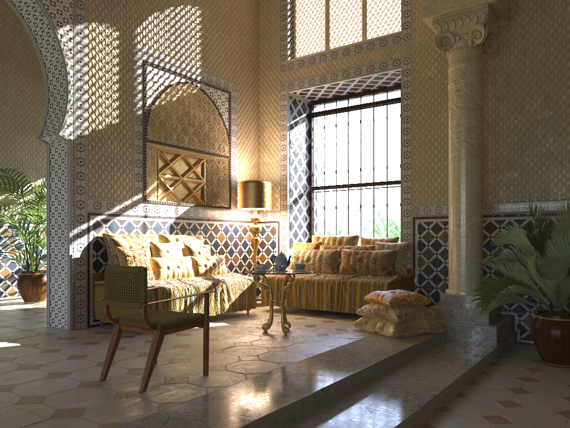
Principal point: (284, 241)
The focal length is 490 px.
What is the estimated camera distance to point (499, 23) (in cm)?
880

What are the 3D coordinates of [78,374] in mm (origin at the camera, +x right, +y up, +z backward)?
(-2251, -1448, -5365)

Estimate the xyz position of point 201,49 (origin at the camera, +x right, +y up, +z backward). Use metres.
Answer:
(-1.78, 4.10, -10.51)

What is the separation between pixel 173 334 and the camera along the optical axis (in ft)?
25.3

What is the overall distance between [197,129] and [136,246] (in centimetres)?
316

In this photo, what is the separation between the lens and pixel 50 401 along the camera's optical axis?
447cm

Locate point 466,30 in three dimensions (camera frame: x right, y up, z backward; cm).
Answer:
(307, 358, -836)

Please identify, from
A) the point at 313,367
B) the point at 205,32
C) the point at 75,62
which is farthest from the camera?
the point at 205,32

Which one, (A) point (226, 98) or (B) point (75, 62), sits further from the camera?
(A) point (226, 98)

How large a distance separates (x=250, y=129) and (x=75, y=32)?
15.1ft

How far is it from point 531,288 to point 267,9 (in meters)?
8.91

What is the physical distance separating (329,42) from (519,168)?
518 cm

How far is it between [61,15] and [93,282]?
14.2 feet

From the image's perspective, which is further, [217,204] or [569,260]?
[217,204]

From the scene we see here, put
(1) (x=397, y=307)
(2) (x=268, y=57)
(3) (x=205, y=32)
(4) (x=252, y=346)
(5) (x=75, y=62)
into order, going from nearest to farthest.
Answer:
(4) (x=252, y=346)
(1) (x=397, y=307)
(5) (x=75, y=62)
(3) (x=205, y=32)
(2) (x=268, y=57)

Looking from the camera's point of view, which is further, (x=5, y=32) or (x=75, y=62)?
(x=5, y=32)

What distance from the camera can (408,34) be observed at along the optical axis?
9.94 metres

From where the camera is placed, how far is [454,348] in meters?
7.59

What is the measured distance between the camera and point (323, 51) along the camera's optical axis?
36.2 feet

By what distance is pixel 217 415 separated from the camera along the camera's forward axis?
4129 mm

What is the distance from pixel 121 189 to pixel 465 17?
6.63 meters

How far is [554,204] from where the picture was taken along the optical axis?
8.44 m

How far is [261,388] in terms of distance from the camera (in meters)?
4.90
